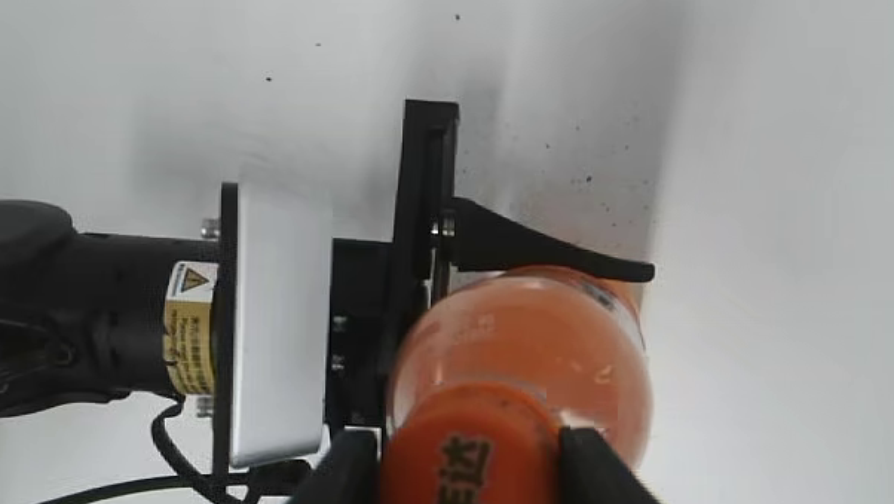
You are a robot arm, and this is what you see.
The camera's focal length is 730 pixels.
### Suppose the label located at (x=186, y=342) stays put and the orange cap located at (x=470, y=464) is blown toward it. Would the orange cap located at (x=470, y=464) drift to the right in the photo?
no

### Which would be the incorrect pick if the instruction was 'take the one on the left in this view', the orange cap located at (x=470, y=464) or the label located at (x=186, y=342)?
the orange cap

